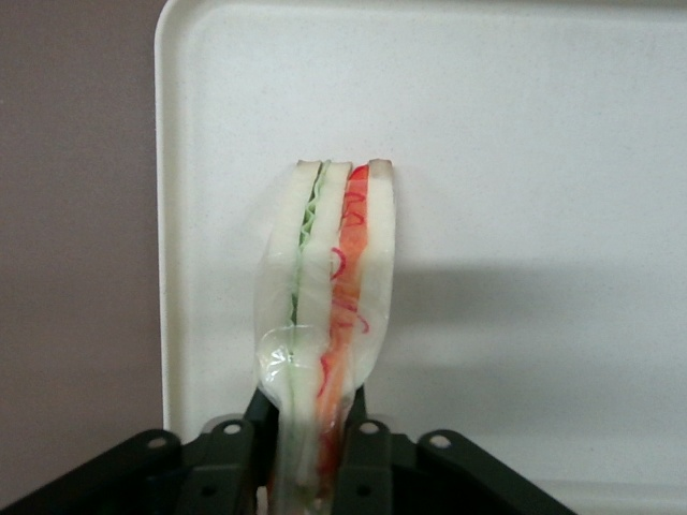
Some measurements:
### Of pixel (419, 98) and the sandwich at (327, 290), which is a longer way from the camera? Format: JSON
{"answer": "pixel (419, 98)"}

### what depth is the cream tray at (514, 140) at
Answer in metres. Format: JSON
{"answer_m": 0.202}

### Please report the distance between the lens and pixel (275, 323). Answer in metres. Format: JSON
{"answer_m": 0.137}

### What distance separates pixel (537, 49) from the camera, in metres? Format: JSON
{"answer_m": 0.196}

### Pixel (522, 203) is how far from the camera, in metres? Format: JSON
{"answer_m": 0.207}

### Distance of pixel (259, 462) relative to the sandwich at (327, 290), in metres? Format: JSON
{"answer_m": 0.056}

